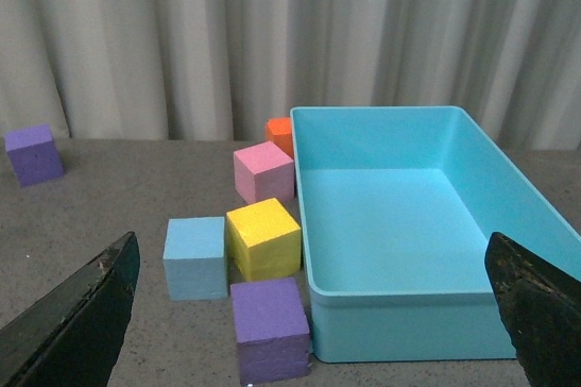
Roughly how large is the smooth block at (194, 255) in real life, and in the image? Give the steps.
Real size ≈ 8.2 cm
Edges: (192, 218), (197, 298)
Apparent size = √((197 − 192)² + (298 − 218)²) = 80 px
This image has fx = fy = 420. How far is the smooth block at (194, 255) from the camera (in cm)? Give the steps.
Depth = focal length × real size / apparent size = 420 × 8.2 / 80 = 43.0 cm
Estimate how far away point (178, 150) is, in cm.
69.1
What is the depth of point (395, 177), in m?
0.620
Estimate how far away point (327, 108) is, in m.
0.592
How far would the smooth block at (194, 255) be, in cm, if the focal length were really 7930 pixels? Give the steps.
Depth = focal length × real size / apparent size = 7930 × 8.2 / 80 = 812.8 cm
